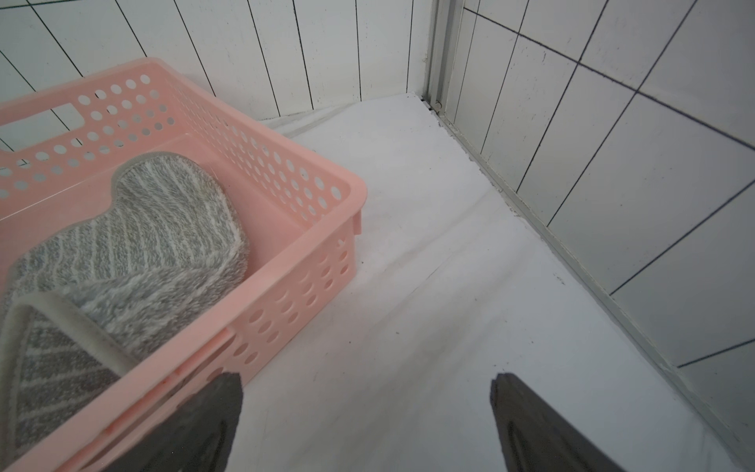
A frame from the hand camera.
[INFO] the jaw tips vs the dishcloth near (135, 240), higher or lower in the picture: lower
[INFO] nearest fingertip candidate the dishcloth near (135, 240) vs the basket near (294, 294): basket
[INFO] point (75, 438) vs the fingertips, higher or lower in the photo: lower
